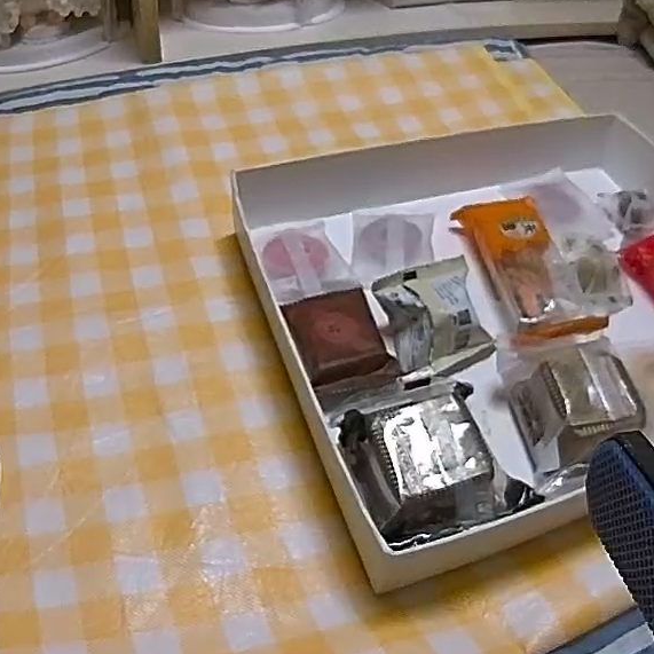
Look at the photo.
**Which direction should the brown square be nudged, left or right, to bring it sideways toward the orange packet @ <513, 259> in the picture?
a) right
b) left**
a

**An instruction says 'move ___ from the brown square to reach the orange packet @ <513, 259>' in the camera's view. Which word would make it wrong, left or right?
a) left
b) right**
a

